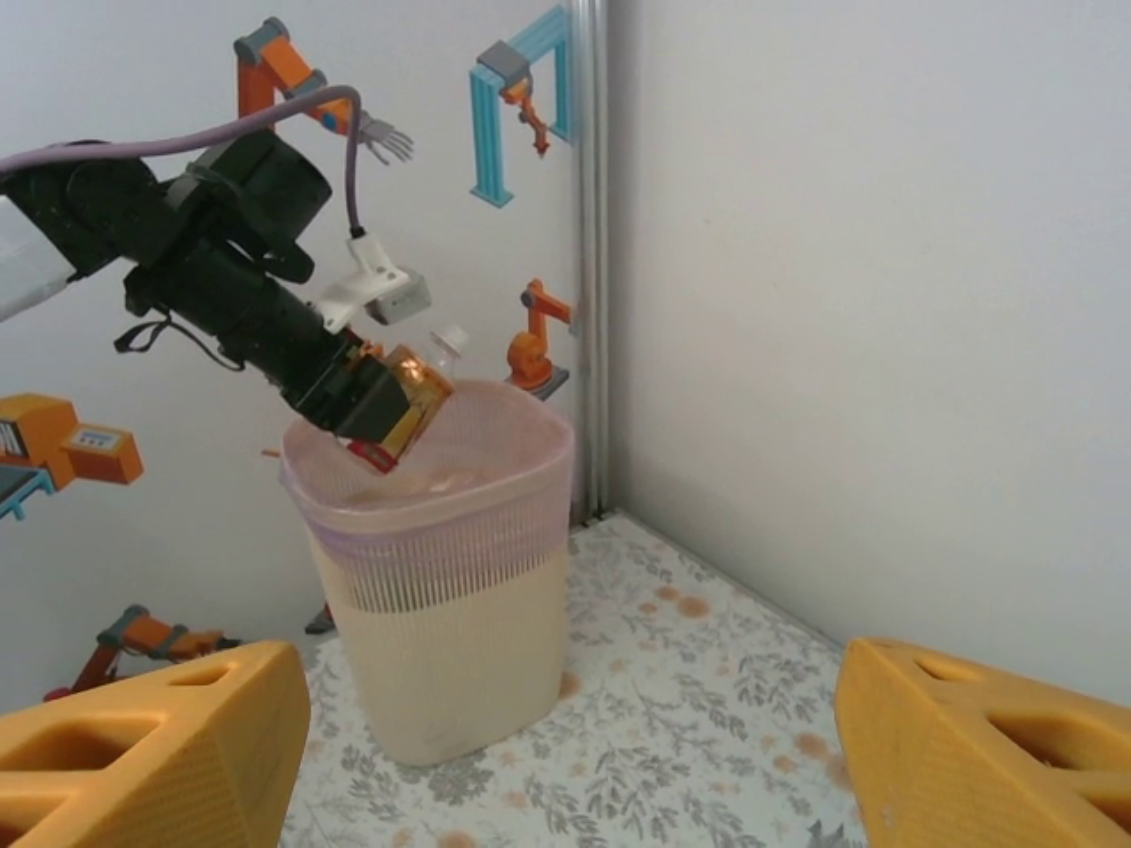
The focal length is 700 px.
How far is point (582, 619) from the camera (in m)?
0.85
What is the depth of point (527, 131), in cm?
85.6
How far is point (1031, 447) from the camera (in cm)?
60.8
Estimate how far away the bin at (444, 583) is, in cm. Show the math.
Actual size ≈ 21.4 cm
Edges: (330, 605), (568, 519)
Size in pixels = √((568 - 330)² + (605 - 519)²) = 253 px
Distance = focal length × actual size / size in pixels = 700 × 21.4 / 253 = 59.2 cm
